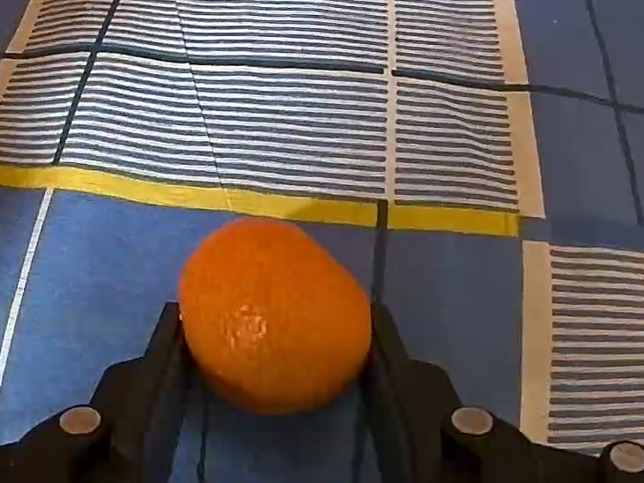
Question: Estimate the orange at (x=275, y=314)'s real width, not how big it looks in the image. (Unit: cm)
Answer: 4.0 centimetres.

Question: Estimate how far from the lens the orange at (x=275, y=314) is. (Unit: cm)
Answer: 9.4 centimetres.

